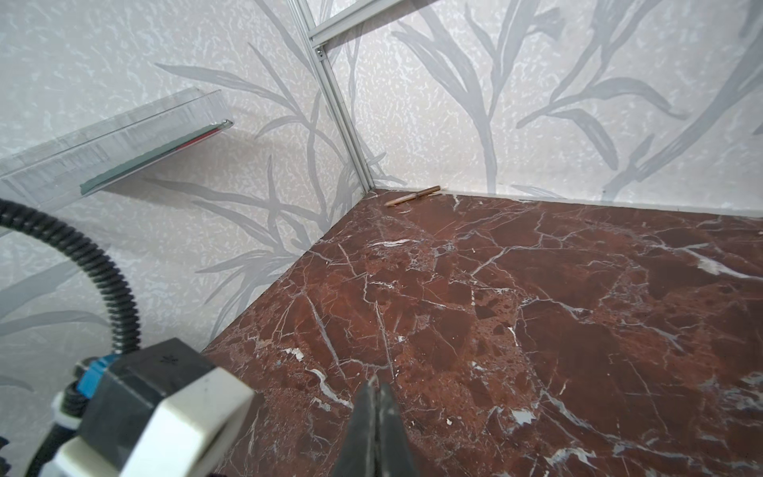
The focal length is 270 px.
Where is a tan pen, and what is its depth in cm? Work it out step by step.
Pixel: (433, 189)
Opposite edges: (384, 205), (440, 187)
Apparent size = √((440 − 384)² + (205 − 187)²) = 59 px
True size ≈ 15.0 cm
Depth = focal length × true size ÷ apparent size = 270 × 15.0 ÷ 59 = 68.6 cm
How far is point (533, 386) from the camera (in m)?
0.303
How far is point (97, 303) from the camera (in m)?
0.491
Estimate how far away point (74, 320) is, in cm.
47.2
